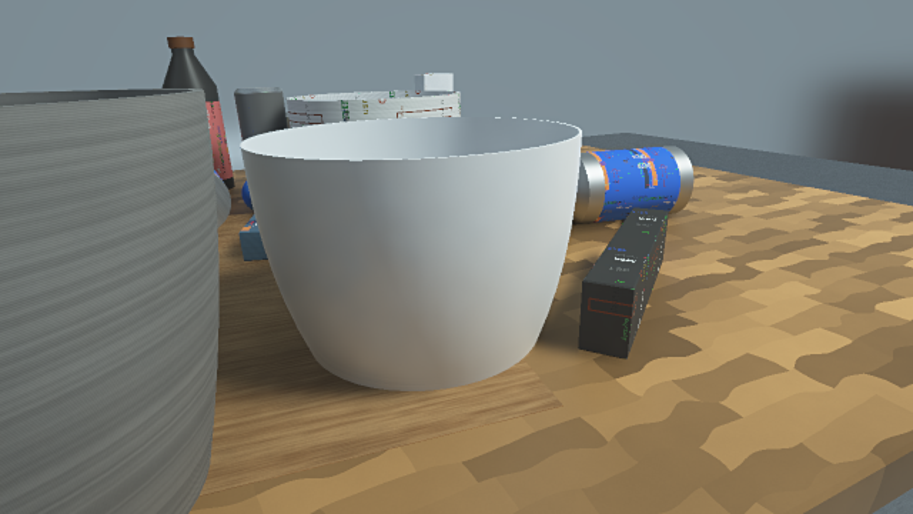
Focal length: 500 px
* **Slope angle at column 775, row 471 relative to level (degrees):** 0°
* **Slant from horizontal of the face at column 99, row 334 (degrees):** 82°
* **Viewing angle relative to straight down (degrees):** 70°
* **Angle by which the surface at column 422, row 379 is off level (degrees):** 72°
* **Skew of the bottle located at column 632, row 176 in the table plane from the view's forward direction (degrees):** 75°
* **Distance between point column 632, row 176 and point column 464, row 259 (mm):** 315 mm
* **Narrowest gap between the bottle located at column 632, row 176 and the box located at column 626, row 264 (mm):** 68 mm
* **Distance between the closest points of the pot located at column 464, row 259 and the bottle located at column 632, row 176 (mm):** 118 mm
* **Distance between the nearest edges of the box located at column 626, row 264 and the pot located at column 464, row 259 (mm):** 12 mm
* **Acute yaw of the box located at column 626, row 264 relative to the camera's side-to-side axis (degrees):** 63°
